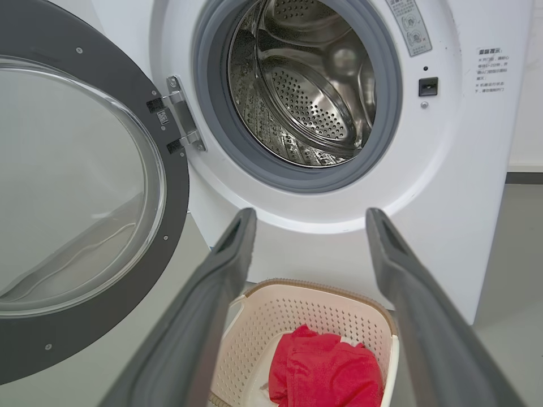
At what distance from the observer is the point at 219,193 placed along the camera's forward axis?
0.61 meters

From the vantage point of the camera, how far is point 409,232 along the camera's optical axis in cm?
44.4

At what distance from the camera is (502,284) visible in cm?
58.4

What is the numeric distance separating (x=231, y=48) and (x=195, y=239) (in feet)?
2.39

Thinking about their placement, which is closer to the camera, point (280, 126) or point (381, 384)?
point (381, 384)

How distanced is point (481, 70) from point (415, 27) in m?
0.09

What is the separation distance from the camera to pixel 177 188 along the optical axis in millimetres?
545

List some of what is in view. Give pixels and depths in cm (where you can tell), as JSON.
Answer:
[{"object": "basket", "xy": [308, 286], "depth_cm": 55.6}, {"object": "sticker", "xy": [413, 25], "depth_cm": 30.5}, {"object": "door", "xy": [52, 186]}]

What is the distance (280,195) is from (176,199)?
19.3cm

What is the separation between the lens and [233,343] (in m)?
0.54

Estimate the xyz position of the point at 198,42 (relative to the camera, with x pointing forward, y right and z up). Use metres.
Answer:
(0.454, -0.116, 0.255)

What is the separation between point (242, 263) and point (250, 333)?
0.55 metres

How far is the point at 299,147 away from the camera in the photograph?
817mm

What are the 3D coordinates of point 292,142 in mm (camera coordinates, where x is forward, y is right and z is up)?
(818, 61, 180)

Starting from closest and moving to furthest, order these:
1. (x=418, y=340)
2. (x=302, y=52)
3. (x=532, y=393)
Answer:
(x=418, y=340) < (x=532, y=393) < (x=302, y=52)

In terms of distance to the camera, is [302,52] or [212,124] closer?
[212,124]

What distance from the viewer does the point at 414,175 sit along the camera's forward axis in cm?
40.2

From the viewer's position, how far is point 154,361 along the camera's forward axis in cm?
6.2
